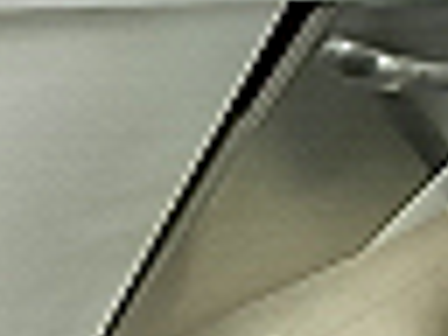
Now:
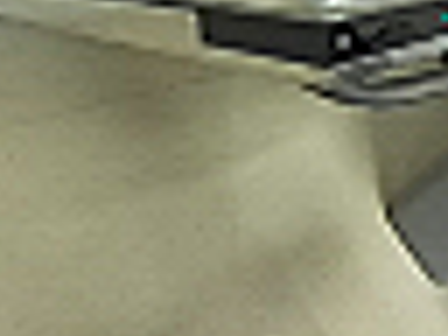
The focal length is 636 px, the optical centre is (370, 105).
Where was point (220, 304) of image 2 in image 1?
out of view
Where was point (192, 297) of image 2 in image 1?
out of view
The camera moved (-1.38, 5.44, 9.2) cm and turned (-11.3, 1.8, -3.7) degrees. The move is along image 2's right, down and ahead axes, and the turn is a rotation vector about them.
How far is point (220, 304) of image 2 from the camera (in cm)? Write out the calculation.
In image 1: out of view, so can't triangulate
Estimated depth ≈ 100.3 cm
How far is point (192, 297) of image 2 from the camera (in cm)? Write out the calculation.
In image 1: out of view, so can't triangulate
Estimated depth ≈ 98.6 cm
